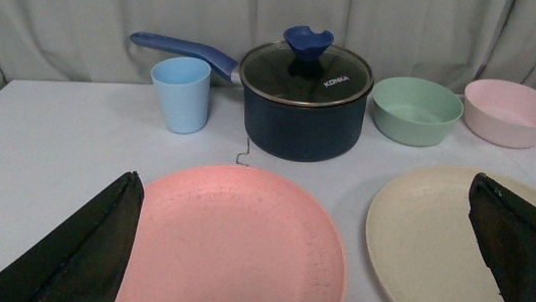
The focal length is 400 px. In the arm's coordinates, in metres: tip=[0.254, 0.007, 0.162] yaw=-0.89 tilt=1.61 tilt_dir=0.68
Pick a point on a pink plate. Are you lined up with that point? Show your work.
Pink plate: at (232, 253)
Spot straight below the gripper: below the picture
Error right in the picture ~ -0.027 m
Error up in the picture ~ 0.185 m
Picture right, in the arm's axes = (cos(yaw), sin(yaw)) = (cos(-0.89), sin(-0.89)) = (0.629, -0.777)
Picture up, in the arm's axes = (-sin(yaw), cos(yaw)) = (0.777, 0.629)
Move = error right * picture right + error up * picture up = -0.027 * (0.629, -0.777) + 0.185 * (0.777, 0.629) = (0.127, 0.137) m
Target = tip + move = (0.254, 0.007) + (0.127, 0.137) = (0.381, 0.144) m
Length of the move = sqrt(0.127**2 + 0.137**2) = 0.187 m
Lined up (within 0.02 m)? 0.187 >= 0.02, so no
